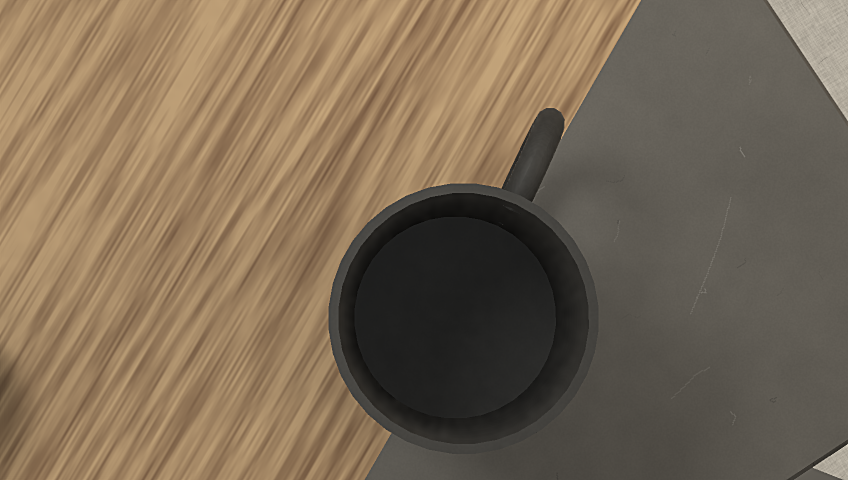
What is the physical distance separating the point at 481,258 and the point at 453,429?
0.08 m

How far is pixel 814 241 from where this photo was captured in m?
0.53

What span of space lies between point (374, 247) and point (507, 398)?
0.277 feet

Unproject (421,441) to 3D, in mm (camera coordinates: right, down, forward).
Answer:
(-1, 61, 419)

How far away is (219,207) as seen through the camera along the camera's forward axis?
1.738ft

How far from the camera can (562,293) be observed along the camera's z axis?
490mm

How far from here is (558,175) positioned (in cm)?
53.1

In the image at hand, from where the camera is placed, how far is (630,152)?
0.53 meters

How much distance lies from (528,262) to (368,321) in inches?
2.55

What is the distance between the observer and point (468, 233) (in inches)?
20.69

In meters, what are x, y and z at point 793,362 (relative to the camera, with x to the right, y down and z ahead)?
(0.141, 0.047, 0.528)

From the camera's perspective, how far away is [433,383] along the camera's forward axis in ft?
1.71

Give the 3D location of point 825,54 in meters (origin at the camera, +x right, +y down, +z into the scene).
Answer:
(0.425, -0.196, 1.463)

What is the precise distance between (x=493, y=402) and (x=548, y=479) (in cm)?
3.6

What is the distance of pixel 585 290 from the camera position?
0.42 meters

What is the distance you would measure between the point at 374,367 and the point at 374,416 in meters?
0.10

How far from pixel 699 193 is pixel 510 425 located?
0.455ft

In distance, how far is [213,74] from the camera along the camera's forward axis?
53.3cm
